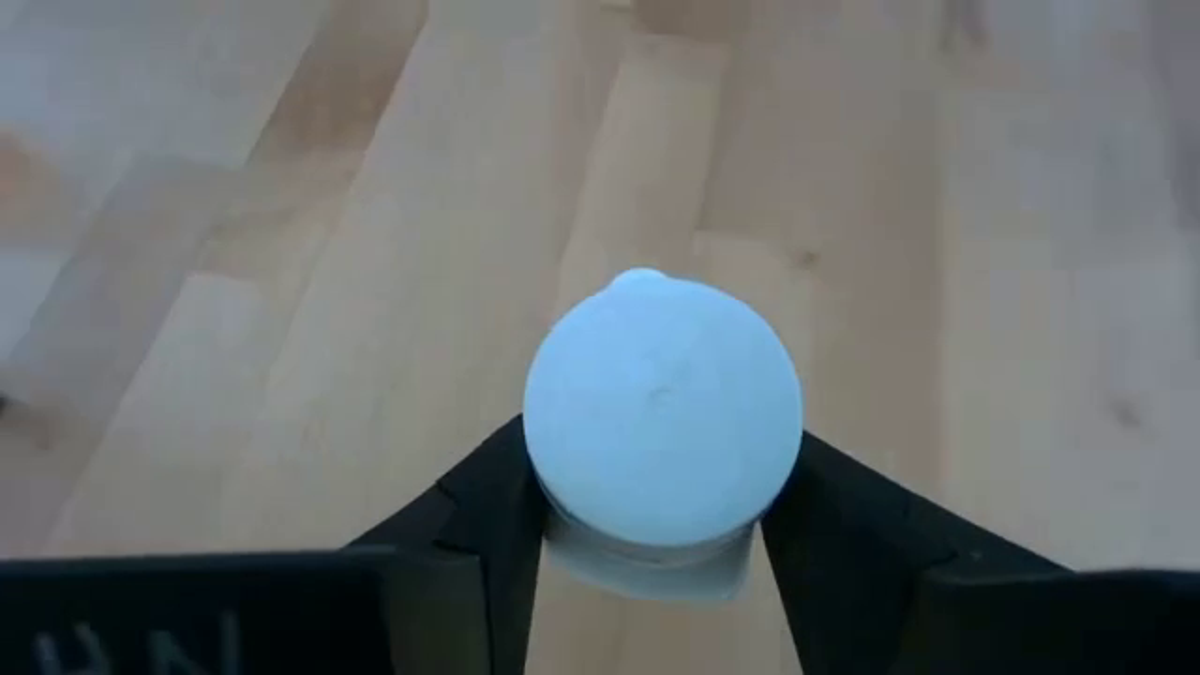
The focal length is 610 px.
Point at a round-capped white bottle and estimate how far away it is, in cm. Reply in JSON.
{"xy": [660, 405], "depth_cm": 8.3}
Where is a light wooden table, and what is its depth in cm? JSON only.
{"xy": [282, 244], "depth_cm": 23.9}
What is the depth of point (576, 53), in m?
0.277
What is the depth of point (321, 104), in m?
0.265
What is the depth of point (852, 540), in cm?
6.9
